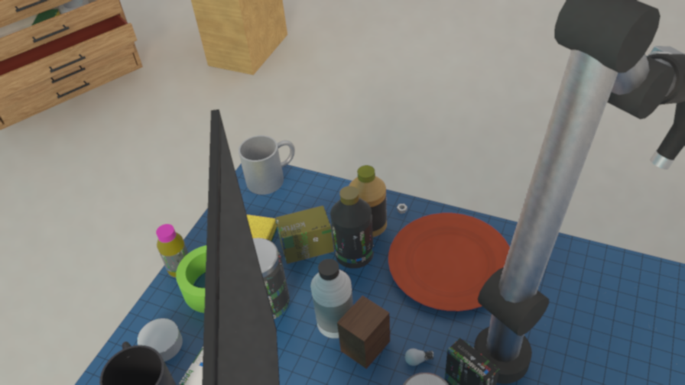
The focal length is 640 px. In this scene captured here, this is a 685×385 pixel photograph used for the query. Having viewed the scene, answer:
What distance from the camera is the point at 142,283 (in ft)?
6.567

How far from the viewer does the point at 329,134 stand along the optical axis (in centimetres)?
243.3

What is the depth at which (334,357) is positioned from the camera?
988 mm

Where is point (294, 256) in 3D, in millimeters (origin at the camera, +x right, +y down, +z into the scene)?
(-82, 110, 1111)

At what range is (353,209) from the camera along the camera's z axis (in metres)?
1.023

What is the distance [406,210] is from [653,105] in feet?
1.763

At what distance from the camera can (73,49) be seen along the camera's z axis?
244.1cm

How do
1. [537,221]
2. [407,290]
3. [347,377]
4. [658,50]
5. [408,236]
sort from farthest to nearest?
1. [408,236]
2. [407,290]
3. [347,377]
4. [658,50]
5. [537,221]

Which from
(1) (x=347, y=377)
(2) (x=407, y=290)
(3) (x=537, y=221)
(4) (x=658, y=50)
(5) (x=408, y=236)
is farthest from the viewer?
(5) (x=408, y=236)

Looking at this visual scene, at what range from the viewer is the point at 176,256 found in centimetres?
108.0

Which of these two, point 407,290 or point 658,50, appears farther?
point 407,290

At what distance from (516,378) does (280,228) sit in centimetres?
43.9

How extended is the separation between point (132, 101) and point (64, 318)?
1053 millimetres

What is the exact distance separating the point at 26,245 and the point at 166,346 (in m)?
1.394

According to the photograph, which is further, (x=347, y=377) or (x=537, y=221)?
(x=347, y=377)

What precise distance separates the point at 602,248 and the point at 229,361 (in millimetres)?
822

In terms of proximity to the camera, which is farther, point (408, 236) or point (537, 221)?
point (408, 236)

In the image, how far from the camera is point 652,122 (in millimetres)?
2357

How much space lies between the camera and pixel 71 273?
2047mm

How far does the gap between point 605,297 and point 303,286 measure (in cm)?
48.8

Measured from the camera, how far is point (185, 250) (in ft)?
3.591

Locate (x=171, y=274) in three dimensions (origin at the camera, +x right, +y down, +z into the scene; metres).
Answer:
(-0.295, 0.142, 1.114)

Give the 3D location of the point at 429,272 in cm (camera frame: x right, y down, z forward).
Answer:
(14.6, 13.4, 108.2)
